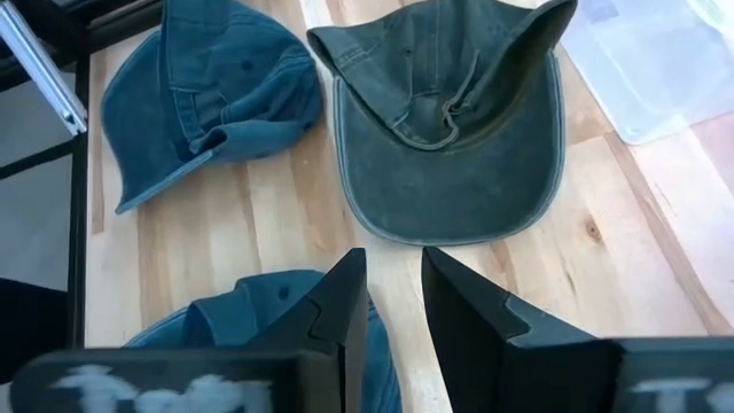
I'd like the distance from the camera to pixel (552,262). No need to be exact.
About 0.27 meters.
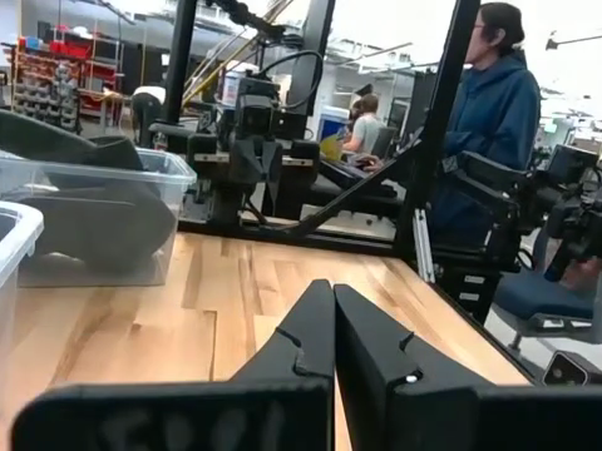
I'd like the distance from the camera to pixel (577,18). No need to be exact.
About 3.66 meters.
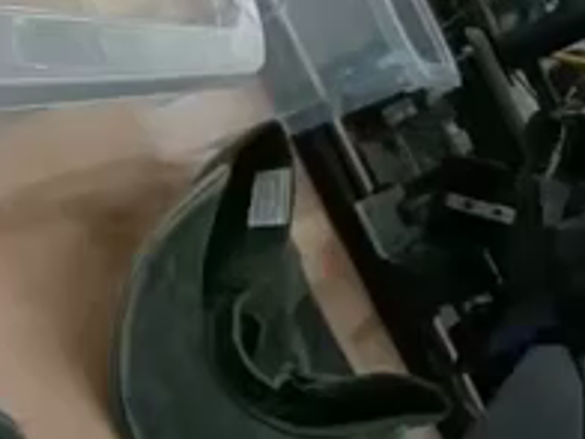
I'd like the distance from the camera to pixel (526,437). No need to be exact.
About 0.08 meters.
